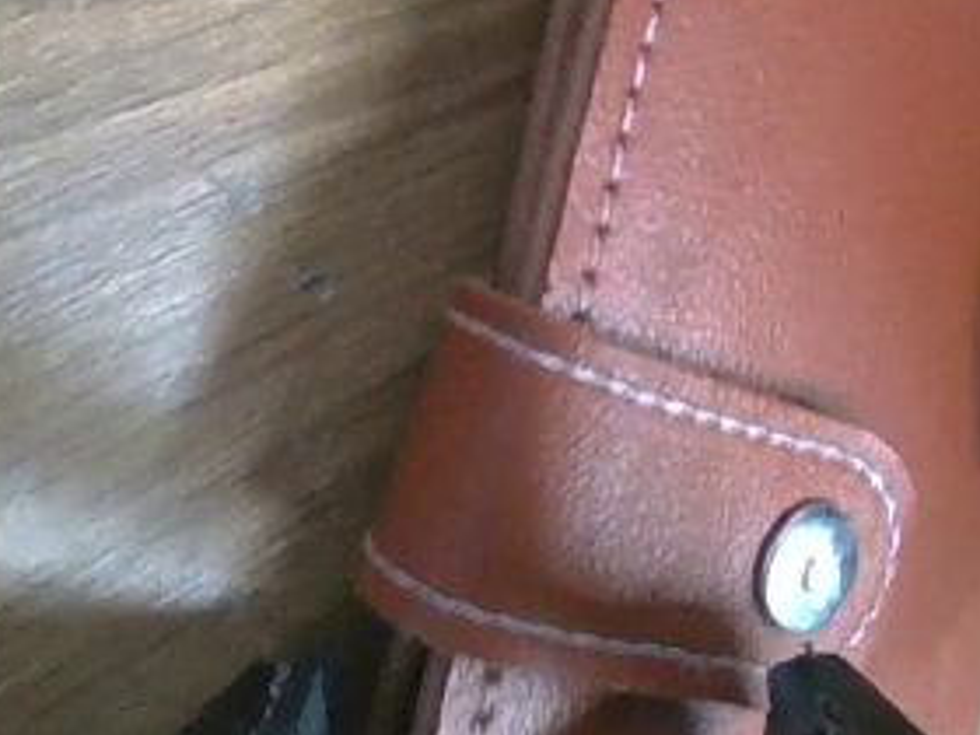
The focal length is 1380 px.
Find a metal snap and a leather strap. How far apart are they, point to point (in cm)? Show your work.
Metal snap: pixel (806, 568), depth ≈ 9.8 cm
Leather strap: pixel (589, 502), depth ≈ 8.7 cm
Offset in the image plane ≈ 1.7 cm
Depth offset = 9.8 - 8.7 = 1.1 cm
Total distance = √(offset in the image plane² + depth offset²) = √(1.7² + 1.1²) = 2.0 cm
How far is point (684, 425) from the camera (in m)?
0.090
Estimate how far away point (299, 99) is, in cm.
9.1
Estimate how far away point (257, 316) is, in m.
0.091
